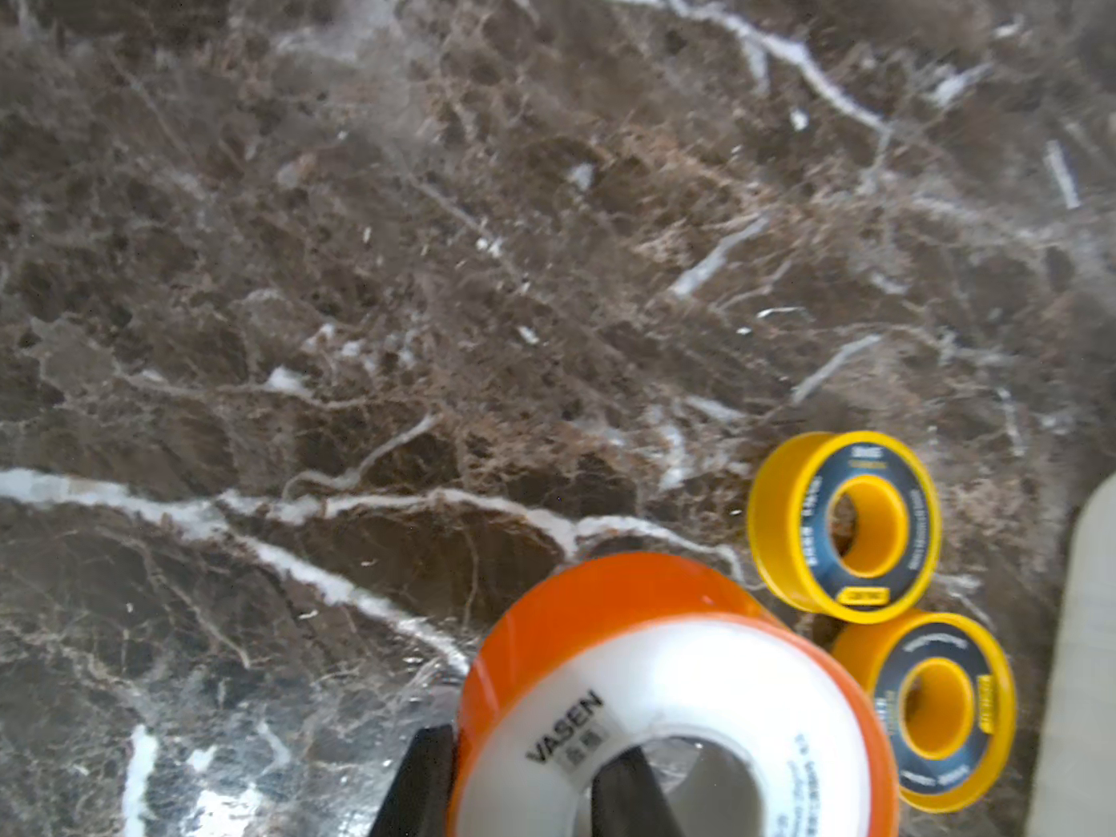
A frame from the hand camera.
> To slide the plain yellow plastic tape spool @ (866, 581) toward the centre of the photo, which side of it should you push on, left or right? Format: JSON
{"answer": "right"}
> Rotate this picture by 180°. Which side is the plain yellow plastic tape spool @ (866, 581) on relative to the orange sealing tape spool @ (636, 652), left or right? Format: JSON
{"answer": "left"}
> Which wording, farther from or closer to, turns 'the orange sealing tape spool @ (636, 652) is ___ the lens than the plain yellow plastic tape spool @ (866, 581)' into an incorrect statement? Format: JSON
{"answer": "farther from"}
